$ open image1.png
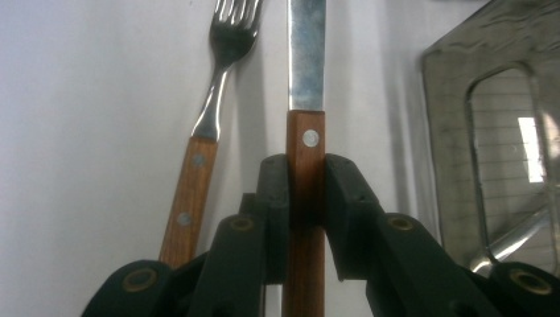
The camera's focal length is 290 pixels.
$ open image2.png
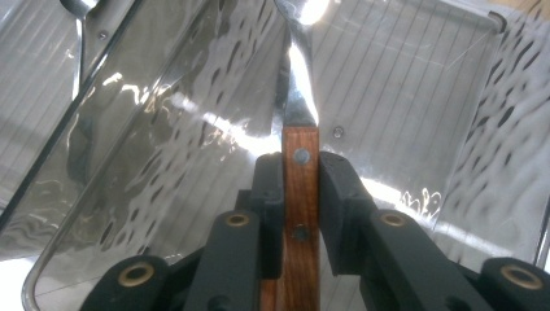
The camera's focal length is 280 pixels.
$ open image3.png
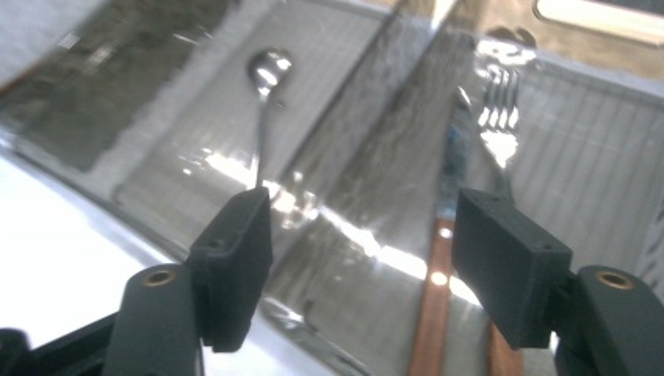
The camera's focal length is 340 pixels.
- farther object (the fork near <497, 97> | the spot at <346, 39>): The spot at <346, 39>
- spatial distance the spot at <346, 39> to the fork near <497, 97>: 13.3 centimetres
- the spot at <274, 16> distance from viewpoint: 31.8 centimetres
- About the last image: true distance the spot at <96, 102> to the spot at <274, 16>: 17.8 centimetres
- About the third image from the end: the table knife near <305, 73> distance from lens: 8.8 centimetres
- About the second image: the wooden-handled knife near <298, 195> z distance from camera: 8.4 centimetres
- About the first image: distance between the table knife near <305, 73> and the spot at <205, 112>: 7.1 centimetres
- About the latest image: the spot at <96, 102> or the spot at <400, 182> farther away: The spot at <96, 102>
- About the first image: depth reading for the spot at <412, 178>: 16.2 centimetres
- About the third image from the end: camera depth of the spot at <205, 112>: 14.3 centimetres
